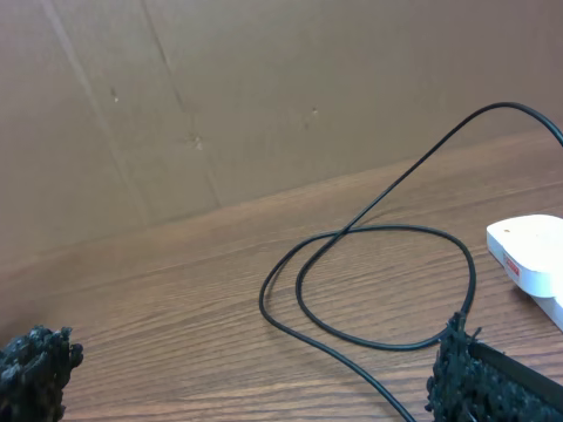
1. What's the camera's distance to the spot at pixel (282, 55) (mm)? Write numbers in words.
five hundred fifty-one millimetres
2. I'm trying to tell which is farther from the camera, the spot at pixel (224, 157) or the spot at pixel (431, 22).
the spot at pixel (224, 157)
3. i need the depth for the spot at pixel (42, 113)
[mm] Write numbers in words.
five hundred ninety-three millimetres
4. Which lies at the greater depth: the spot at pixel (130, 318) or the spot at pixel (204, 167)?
the spot at pixel (204, 167)
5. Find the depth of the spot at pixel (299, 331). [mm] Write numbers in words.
three hundred fifty-four millimetres
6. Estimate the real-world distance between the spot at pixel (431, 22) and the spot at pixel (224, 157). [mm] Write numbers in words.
three hundred fifty-three millimetres
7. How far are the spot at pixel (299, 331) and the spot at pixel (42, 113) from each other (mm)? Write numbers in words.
five hundred forty-four millimetres
